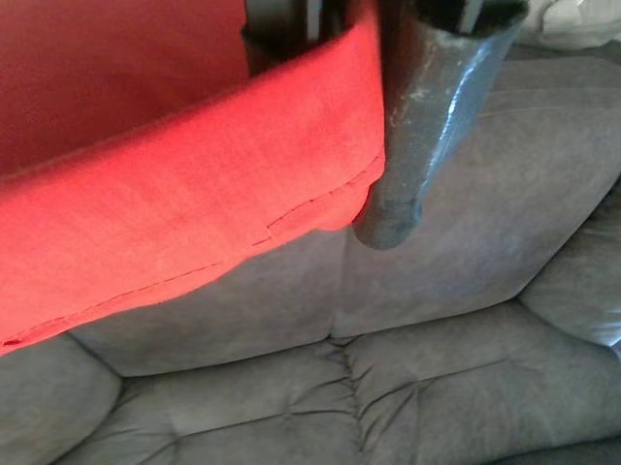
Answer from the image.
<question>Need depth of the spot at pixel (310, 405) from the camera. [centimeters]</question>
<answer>84.1 cm</answer>
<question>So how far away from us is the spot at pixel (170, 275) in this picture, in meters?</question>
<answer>0.066 m</answer>
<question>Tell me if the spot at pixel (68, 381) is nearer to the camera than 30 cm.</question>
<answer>no</answer>
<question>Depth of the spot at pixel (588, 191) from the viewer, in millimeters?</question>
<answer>638 mm</answer>
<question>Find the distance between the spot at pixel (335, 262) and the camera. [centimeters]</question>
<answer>64.0 cm</answer>
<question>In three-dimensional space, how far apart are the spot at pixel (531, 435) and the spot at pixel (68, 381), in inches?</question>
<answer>37.3 in</answer>
